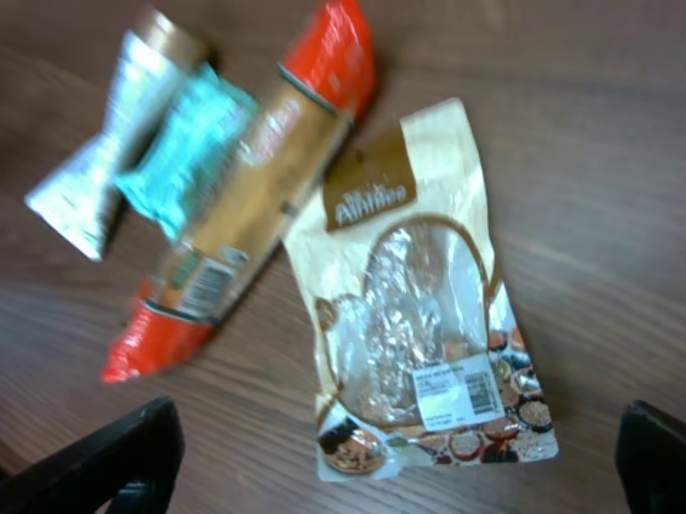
Input: In a sideways sweep starting at the far left edge of the camera view, does the gripper line up with the printed barcode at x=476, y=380 before or after its current spot?
Output: after
Input: A tight bounding box around the packet at x=432, y=400 must grow to also include the wrapper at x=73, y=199. Which side edge has to be pushed outward, the right or left one?
Output: left
Input: Tap the wrapper on its side farthest from the printed barcode. Does it scoot right or left as the camera sees it?
Output: right
